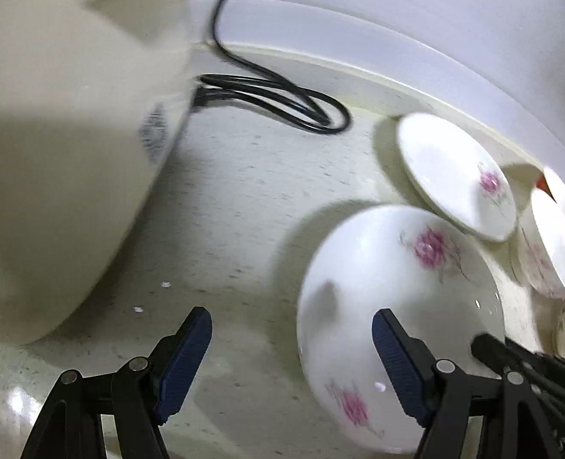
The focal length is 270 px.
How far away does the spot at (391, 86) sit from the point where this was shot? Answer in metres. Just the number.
0.233
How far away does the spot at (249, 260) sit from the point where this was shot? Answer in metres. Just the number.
0.170
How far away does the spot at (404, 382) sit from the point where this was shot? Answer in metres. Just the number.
0.071
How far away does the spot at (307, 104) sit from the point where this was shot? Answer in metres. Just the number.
0.246
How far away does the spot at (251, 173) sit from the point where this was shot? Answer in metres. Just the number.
0.203
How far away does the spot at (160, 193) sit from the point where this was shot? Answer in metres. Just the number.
0.184
